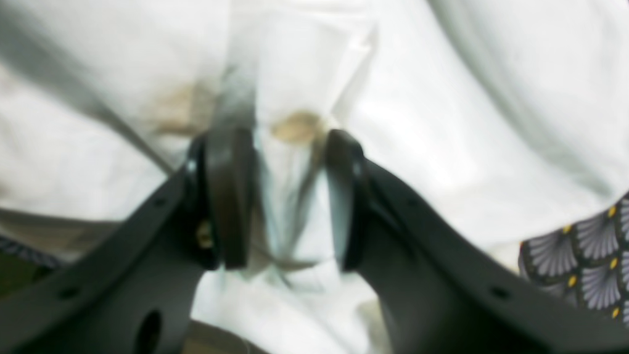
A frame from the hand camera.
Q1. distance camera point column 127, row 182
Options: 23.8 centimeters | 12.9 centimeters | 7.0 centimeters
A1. 12.9 centimeters

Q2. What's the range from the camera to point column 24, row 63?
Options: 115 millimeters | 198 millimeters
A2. 115 millimeters

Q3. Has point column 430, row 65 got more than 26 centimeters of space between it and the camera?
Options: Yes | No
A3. No

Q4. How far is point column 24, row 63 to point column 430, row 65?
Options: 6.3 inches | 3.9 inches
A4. 6.3 inches

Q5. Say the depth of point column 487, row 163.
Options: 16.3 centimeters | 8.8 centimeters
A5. 16.3 centimeters

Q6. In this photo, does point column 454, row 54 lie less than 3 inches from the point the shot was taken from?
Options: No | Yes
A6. No

